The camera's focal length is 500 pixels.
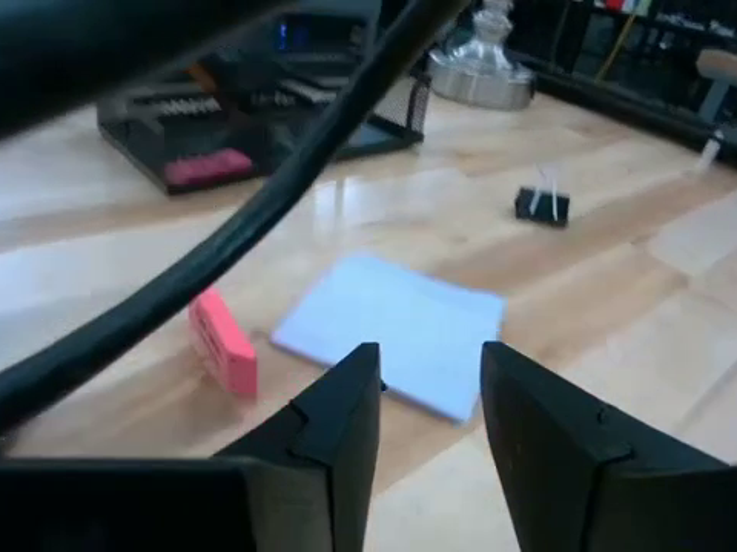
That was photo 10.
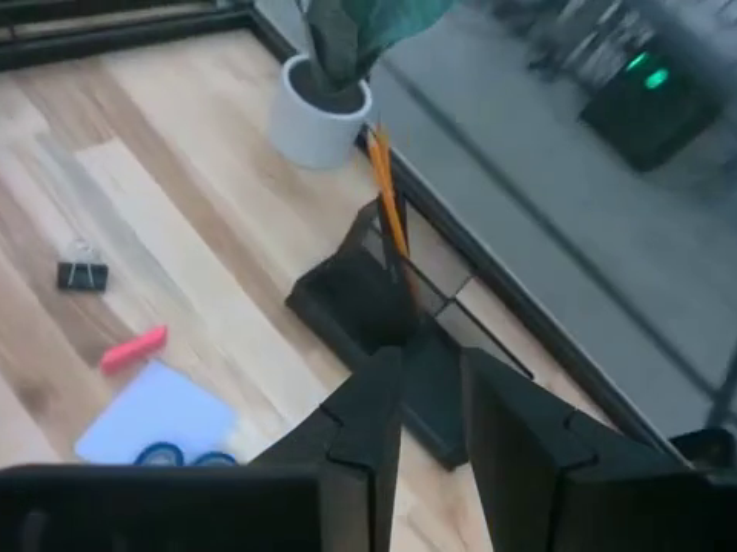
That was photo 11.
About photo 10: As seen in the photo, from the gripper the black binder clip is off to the right.
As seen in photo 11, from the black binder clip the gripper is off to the right.
